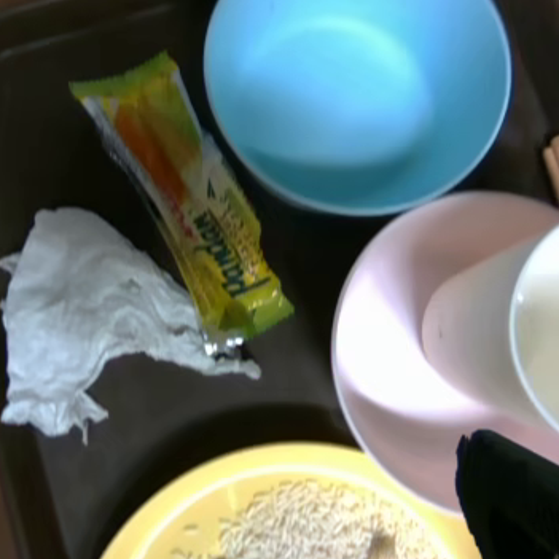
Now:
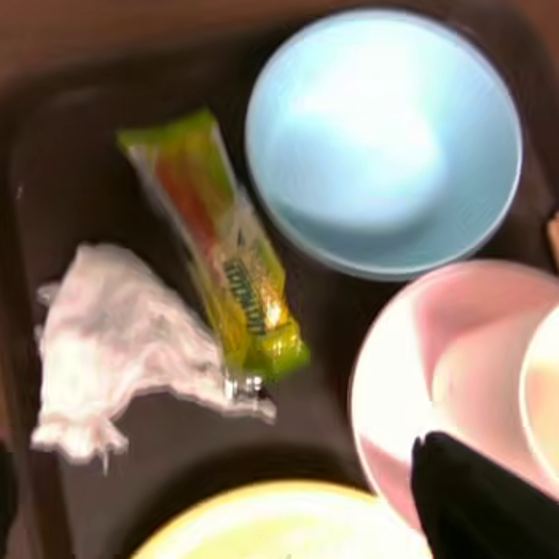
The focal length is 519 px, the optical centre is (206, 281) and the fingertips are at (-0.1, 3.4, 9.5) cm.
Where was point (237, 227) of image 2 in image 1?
[207, 178]
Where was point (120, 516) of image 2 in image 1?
[106, 488]
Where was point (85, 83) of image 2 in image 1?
[31, 31]
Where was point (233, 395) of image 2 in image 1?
[213, 359]
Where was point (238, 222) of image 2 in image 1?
[206, 172]
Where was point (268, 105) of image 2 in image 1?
[225, 42]
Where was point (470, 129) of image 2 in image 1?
[453, 53]
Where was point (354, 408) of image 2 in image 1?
[337, 360]
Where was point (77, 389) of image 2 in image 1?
[45, 363]
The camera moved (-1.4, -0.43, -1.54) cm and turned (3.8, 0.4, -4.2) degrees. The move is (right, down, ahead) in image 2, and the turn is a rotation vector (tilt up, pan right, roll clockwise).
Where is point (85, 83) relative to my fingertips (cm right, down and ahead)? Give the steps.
Same point in image 1: (31, 31)
Lens distortion: small
Corrected for the turn = (31, 31) rotated by (-3.8, -0.4, 4.2) degrees = (49, 60)
Shift in x = 49 − 85 = -36 px
Pixels from centre = 49 − 206 = -157 px
Depth = (focal length × move right − pixels from centre × move ahead) / shift = (519 × (-1.4) − (-157) × (-1.54)) / (-36) = (-726.6 − 241.78) / (-36) = -968.38 / (-36) = 26.9 cm
Right of the camera = (x − centre x) × depth / focal length = (85 − 206) × 26.9 / 519 = -6.3 cm
Down from the camera = (y − centre y) × depth / focal length = (83 − 281) × 26.9 / 519 = -10.3 cm
Offset = (right, down, depth) − fingertips = (-6.3, -10.3, 26.9) − (-0.1, 3.4, 9.5) = (-6.2, -13.7, 17.4) cm
Between the fingers? no
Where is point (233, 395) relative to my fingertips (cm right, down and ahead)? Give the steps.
Same point in image 1: (213, 359)
Lens distortion: small
Corrected for the turn = (213, 359) rotated by (-3.8, -0.4, 4.2) degrees = (202, 395)
Shift in x = 202 − 233 = -31 px
Pixels from centre = 202 − 206 = -4 px
Depth = (focal length × move right − pixels from centre × move ahead) / shift = (519 × (-1.4) − (-4) × (-1.54)) / (-31) = (-726.6 − 6.16) / (-31) = -732.76 / (-31) = 23.6 cm
Right of the camera = (x − centre x) × depth / focal length = (233 − 206) × 23.6 / 519 = 1.2 cm
Down from the camera = (y − centre y) × depth / focal length = (395 − 281) × 23.6 / 519 = 5.2 cm
Offset = (right, down, depth) − fingertips = (1.2, 5.2, 23.6) − (-0.1, 3.4, 9.5) = (1.3, 1.8, 14.1) cm
Between the fingers? no
